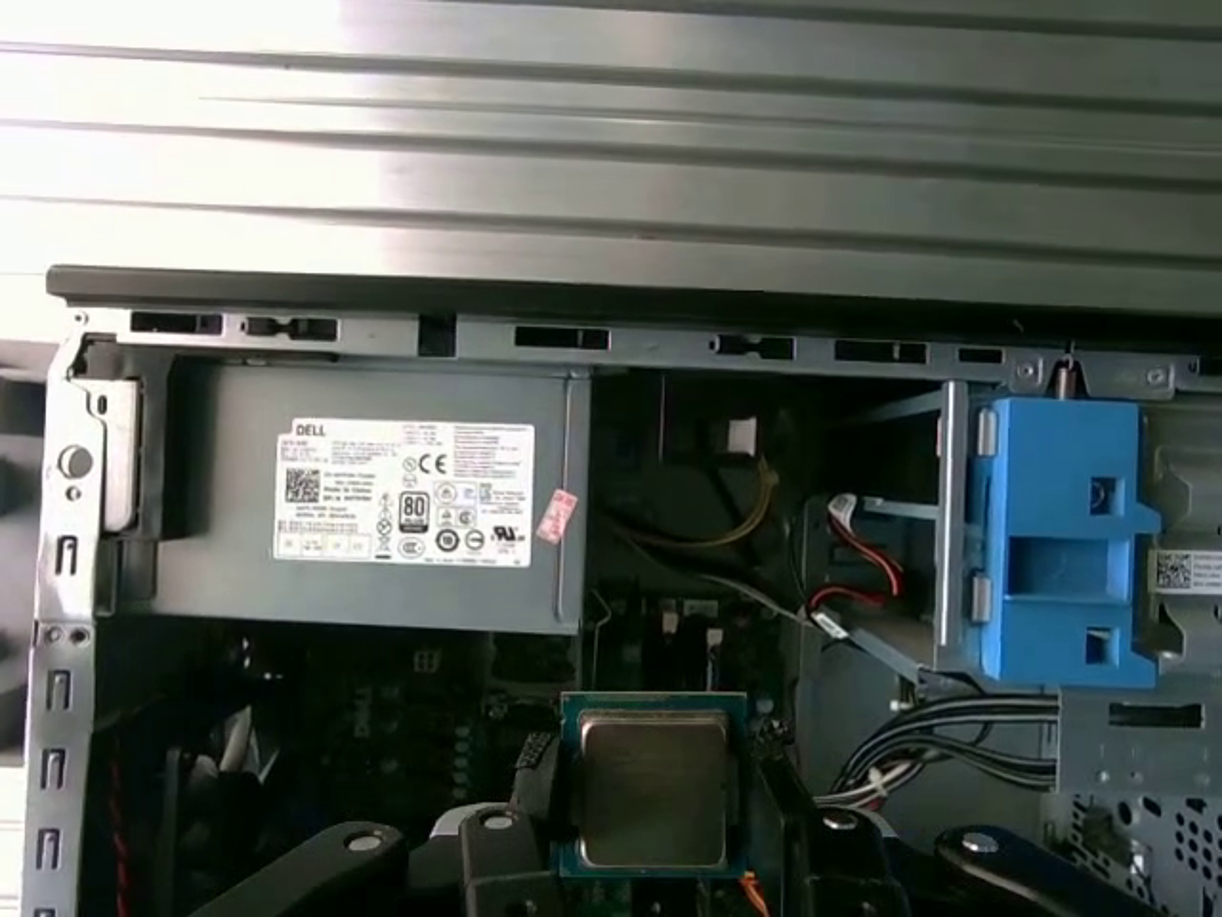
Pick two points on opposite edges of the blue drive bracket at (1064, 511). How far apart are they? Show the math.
True size: about 8.0 cm
Opposite edges: (1060, 684), (1067, 401)
Size in pixels = sqrt((1067 - 1060)^2 + (684 - 401)^2) = 283 px
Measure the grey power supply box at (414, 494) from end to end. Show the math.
True size: about 12.0 cm
Opposite edges: (186, 483), (583, 503)
Size in pixels = sqrt((583 - 186)^2 + (503 - 483)^2) = 398 px
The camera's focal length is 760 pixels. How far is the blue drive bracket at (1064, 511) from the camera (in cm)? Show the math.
Distance from the camera = focal length * true size / size in pixels = 760 * 8.0 / 283 = 21.5 cm
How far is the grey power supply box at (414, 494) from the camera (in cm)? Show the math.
Distance from the camera = focal length * true size / size in pixels = 760 * 12.0 / 398 = 22.9 cm
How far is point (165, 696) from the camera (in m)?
0.26
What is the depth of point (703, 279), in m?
0.39
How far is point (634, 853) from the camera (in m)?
0.15
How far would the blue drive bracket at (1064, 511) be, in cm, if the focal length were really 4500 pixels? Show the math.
Distance from the camera = focal length * true size / size in pixels = 4500 * 8.0 / 283 = 127.2 cm
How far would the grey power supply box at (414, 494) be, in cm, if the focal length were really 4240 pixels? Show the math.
Distance from the camera = focal length * true size / size in pixels = 4240 * 12.0 / 398 = 127.8 cm
